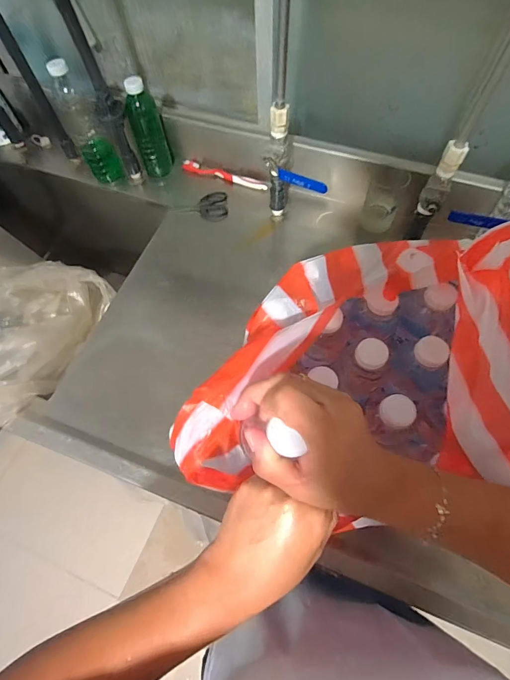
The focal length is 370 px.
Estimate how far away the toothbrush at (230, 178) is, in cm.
75.4
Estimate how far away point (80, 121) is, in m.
0.68
